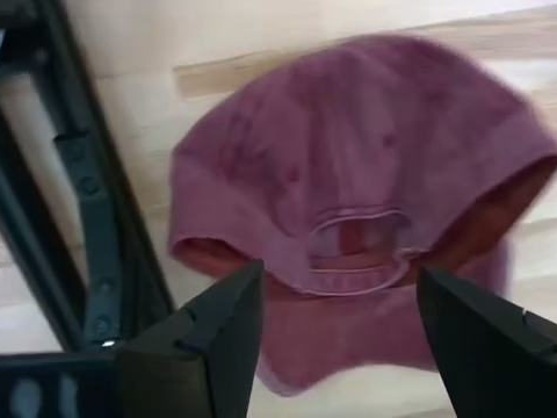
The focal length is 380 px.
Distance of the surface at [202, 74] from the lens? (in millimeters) 223 mm
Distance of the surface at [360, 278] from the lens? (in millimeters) 258 mm
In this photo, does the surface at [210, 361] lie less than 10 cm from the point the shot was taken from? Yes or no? yes
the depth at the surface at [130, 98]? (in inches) 9.1 in
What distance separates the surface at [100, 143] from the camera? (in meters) 0.224 m
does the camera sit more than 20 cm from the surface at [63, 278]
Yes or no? yes
